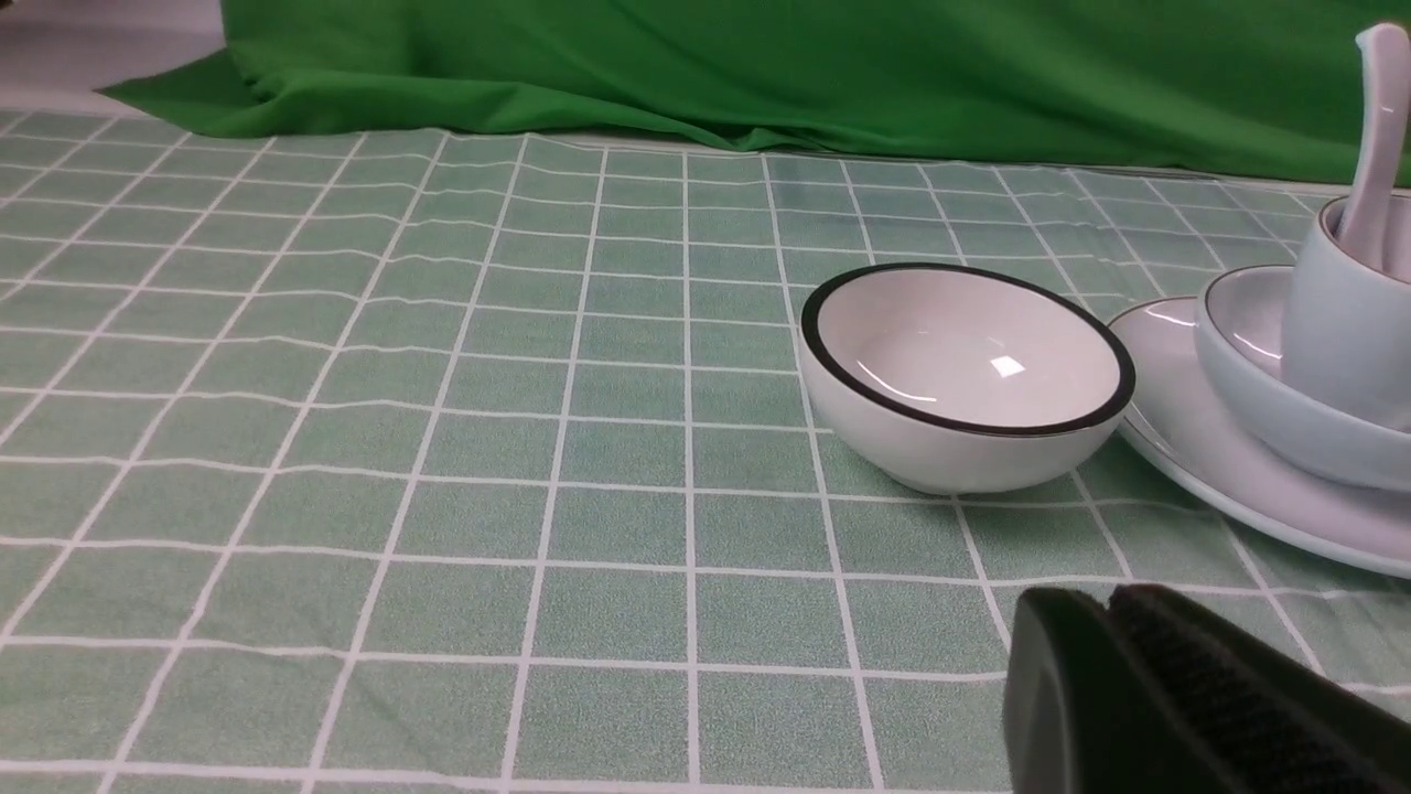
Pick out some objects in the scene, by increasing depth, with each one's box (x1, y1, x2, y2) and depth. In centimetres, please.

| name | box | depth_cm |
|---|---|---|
| white bowl black rim | [800, 262, 1135, 437] | 31.6 |
| white cup | [1282, 196, 1411, 432] | 35.0 |
| white bowl | [800, 262, 1135, 494] | 37.2 |
| white plate | [1110, 298, 1411, 578] | 39.2 |
| white bowl | [1195, 266, 1411, 493] | 40.8 |
| green cloth | [106, 0, 1405, 183] | 62.3 |

